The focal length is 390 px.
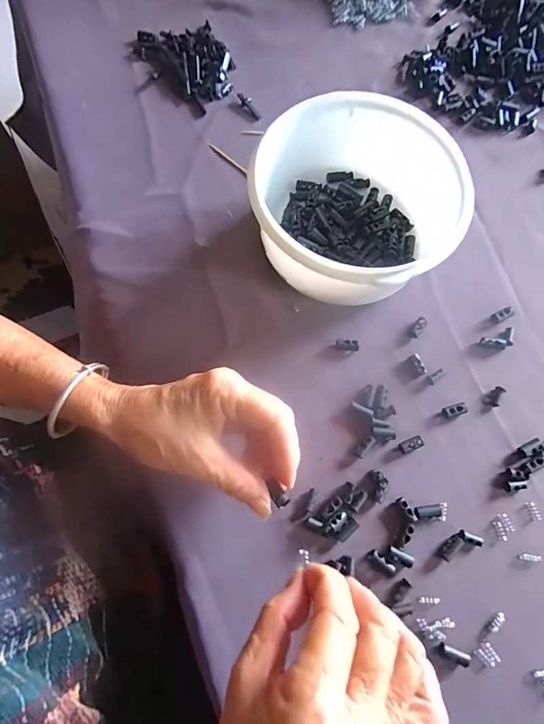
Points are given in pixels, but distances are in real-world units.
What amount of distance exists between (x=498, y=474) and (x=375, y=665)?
19.0 centimetres

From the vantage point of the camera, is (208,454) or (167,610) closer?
(208,454)

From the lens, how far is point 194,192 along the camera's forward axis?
367mm

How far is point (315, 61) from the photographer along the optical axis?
41.6cm

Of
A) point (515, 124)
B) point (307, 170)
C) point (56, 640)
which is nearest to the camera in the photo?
point (56, 640)

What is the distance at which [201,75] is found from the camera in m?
0.39

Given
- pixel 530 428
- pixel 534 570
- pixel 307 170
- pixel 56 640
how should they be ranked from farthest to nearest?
pixel 307 170, pixel 530 428, pixel 534 570, pixel 56 640

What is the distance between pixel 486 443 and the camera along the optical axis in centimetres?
30.7

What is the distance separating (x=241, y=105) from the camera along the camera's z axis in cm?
39.4

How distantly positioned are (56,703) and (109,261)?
30.9 centimetres

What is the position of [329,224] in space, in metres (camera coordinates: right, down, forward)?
(0.050, -0.119, 0.338)

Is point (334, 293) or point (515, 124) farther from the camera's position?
point (515, 124)

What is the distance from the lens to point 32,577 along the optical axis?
0.852 ft

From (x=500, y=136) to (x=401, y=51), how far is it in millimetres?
143

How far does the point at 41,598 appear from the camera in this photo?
26.3cm

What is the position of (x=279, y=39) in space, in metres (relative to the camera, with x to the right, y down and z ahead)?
(0.008, -0.349, 0.421)

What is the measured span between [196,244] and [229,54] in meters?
0.22

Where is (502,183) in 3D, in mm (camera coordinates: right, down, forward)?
(225, -175, 381)

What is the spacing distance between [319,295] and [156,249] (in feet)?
0.49

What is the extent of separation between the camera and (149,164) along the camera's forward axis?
36.7cm

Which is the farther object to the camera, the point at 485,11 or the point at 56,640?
the point at 485,11

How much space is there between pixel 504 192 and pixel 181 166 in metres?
0.31

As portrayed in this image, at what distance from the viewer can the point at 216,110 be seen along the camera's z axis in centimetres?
39.3
